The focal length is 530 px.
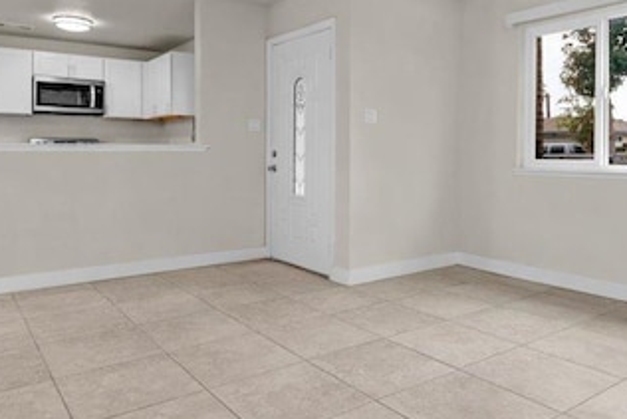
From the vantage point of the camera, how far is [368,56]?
4064 millimetres

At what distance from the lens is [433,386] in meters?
2.44

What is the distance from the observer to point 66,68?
6.24 meters

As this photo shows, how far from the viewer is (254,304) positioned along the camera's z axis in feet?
12.0

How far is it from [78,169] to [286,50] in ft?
6.67

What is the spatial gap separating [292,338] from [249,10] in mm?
3220

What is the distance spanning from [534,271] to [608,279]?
0.56 metres

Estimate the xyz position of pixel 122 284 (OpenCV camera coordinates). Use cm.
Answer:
(-146, 55, 418)

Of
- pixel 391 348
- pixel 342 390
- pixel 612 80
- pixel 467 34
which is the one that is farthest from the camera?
pixel 467 34

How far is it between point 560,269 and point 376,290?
141 cm

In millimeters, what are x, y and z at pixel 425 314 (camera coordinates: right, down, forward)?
(709, 642, 3429)

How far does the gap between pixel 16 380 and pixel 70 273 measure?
1796mm

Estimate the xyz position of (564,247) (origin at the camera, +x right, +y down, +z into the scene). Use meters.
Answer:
(1.88, 0.26, 4.01)

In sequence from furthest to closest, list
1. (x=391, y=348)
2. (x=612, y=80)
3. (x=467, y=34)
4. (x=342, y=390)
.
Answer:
(x=467, y=34) → (x=612, y=80) → (x=391, y=348) → (x=342, y=390)

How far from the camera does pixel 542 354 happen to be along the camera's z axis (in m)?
2.78

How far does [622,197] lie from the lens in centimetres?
363

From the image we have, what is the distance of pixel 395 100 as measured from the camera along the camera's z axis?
4288mm

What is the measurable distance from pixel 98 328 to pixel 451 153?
3.15 metres

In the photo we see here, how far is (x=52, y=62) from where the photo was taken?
20.2 feet

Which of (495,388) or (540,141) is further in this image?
(540,141)

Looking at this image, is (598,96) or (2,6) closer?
(598,96)

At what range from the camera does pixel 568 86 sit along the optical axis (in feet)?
13.2

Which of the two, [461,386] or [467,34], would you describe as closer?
[461,386]
